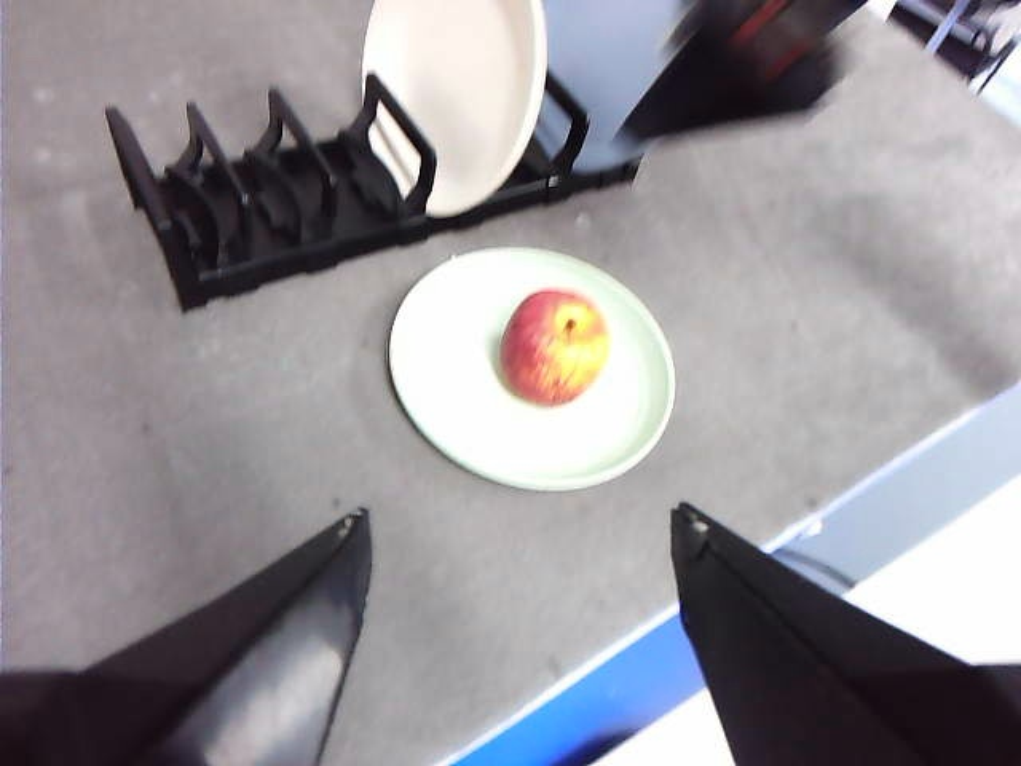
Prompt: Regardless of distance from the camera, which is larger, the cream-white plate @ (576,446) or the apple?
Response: cream-white plate

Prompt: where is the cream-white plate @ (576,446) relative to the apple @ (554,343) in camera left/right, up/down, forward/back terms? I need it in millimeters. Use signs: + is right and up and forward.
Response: +16, -68, +28

